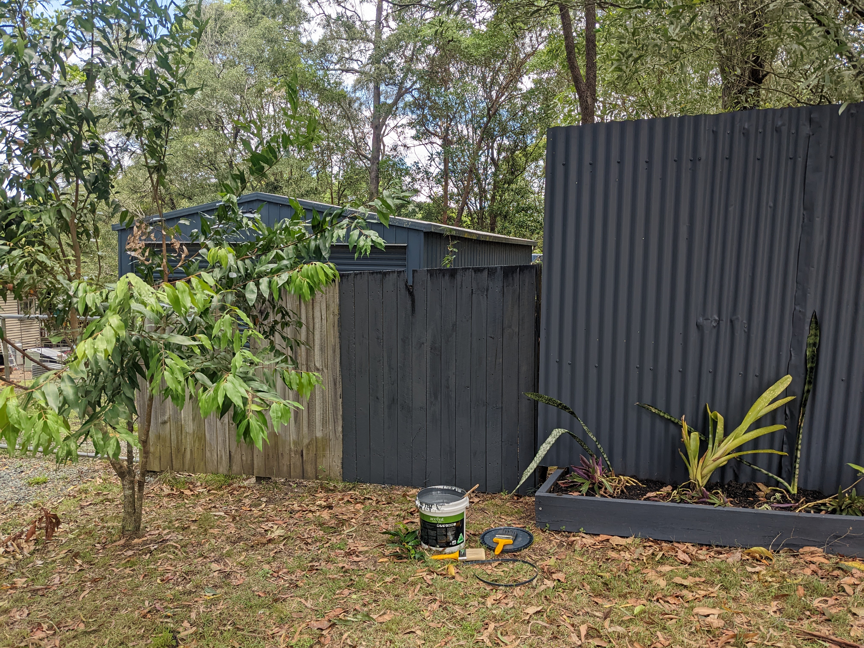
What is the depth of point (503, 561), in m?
3.081
